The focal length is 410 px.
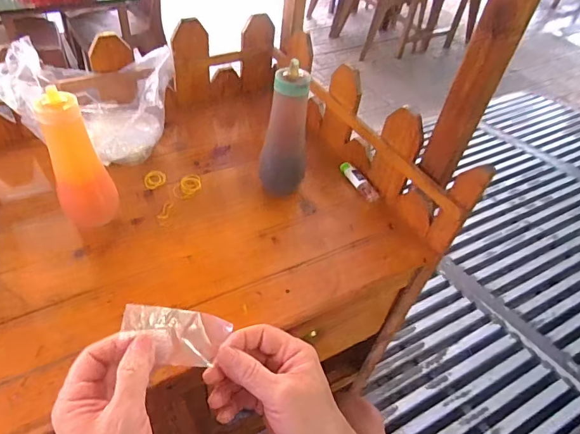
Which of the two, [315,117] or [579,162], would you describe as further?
[579,162]

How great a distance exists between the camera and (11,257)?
1.568 ft

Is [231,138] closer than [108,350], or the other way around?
[108,350]

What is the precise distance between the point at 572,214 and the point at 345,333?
1.54 m

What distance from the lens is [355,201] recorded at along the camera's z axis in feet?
1.99

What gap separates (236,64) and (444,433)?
3.570 feet

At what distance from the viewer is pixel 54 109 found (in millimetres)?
411

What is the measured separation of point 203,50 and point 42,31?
1.65 metres

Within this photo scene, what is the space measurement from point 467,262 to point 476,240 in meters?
0.12

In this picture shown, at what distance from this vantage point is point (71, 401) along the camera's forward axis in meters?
0.29

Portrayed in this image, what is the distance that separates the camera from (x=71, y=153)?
1.442 ft

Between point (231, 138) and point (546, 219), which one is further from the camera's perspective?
point (546, 219)

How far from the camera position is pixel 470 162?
223.4 centimetres

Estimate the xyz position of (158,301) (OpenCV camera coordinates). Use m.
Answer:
(-0.152, 0.097, 0.459)

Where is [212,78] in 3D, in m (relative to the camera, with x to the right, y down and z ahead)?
(-0.140, -0.250, 0.728)

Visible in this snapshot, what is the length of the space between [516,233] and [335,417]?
5.229 ft

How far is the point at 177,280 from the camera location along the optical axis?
1.583 feet

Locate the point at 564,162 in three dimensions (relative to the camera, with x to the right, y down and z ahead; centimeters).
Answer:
(129.1, -25.9, 203.4)

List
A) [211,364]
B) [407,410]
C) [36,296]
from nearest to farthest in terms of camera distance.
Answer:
1. [211,364]
2. [36,296]
3. [407,410]

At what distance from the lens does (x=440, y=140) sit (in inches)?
19.75

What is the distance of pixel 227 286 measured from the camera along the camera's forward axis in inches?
19.17

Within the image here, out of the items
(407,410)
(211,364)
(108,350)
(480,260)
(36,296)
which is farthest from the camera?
(480,260)

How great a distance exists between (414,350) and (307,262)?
3.103ft
